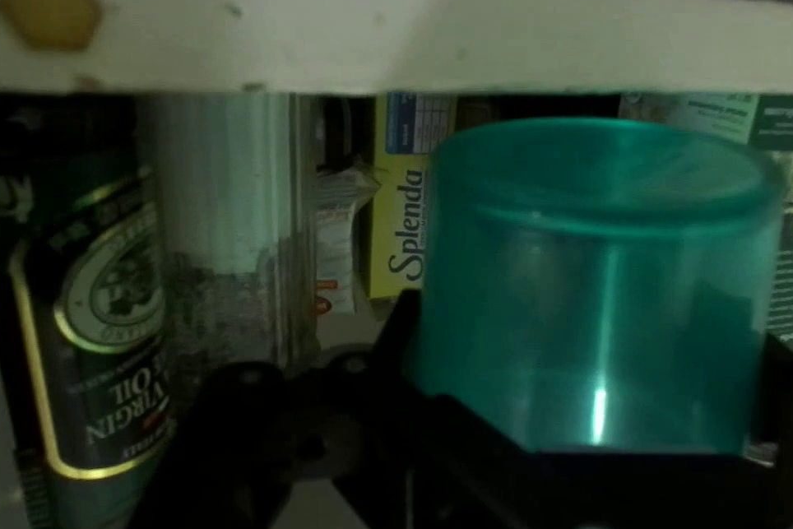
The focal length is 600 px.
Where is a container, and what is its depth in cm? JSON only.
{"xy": [605, 225], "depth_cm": 10.9}
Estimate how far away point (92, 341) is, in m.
0.143
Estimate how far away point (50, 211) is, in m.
0.129
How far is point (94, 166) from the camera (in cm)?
13.5
